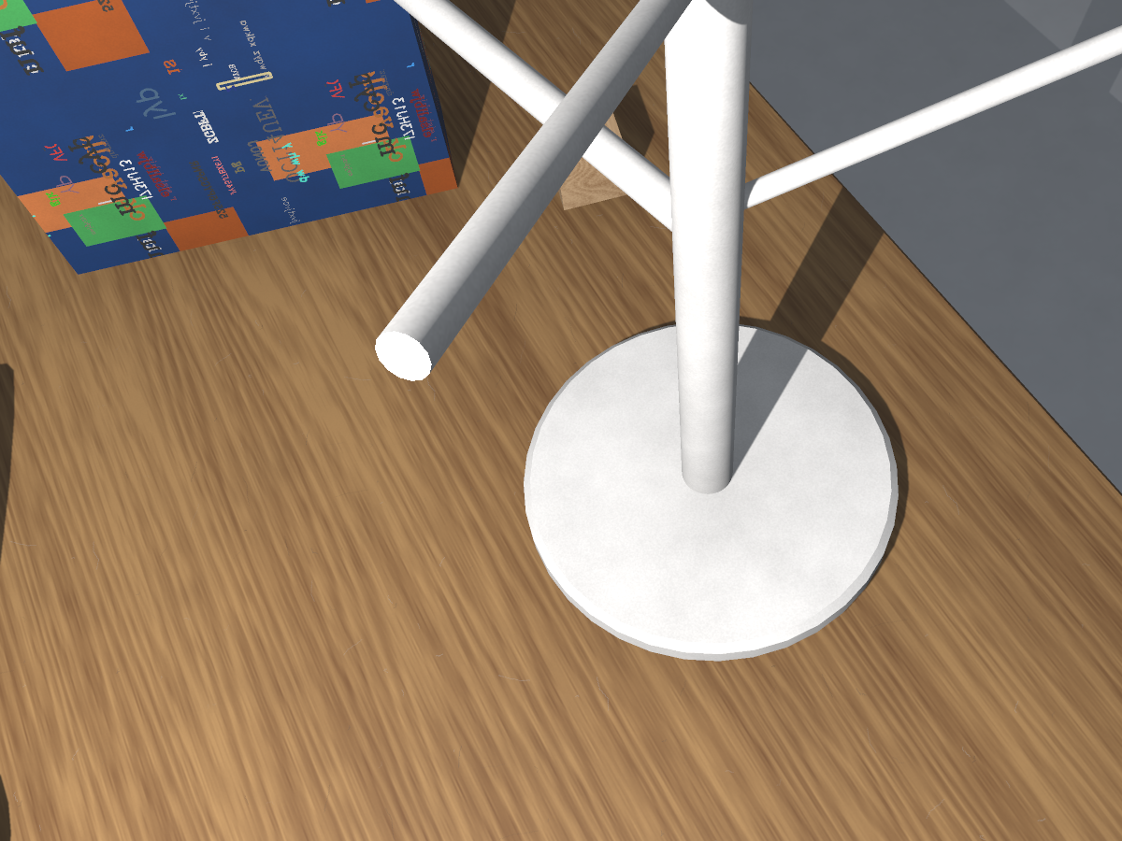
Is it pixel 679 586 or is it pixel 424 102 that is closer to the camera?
pixel 679 586

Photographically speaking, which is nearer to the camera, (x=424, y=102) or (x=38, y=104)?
(x=38, y=104)

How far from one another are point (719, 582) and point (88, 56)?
0.32m

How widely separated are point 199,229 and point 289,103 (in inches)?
3.51

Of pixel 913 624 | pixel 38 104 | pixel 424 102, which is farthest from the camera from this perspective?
pixel 424 102

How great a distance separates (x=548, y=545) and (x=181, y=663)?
15.1 cm

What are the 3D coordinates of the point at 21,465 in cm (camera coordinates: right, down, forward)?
(-23.7, 2.0, 50.9)

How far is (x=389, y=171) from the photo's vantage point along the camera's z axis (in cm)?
54.1

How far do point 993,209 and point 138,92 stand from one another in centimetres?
134.3

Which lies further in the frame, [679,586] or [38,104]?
[38,104]

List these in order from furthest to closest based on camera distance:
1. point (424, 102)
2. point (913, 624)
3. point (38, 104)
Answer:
point (424, 102), point (38, 104), point (913, 624)

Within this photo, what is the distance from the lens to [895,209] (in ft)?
5.22

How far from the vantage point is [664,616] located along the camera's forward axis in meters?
0.43

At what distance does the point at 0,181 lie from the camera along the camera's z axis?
23.50 inches

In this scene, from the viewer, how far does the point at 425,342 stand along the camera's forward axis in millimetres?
147

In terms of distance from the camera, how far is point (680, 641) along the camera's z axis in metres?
0.42

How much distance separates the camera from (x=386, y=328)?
0.486 ft

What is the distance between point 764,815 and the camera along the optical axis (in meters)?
0.40

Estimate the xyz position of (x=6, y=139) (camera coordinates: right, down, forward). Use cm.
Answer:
(-23.1, -11.7, 48.2)

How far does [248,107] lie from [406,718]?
263mm

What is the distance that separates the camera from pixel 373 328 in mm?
525

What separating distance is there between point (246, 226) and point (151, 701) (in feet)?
0.75

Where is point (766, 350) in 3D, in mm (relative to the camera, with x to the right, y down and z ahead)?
(85, -29, 480)
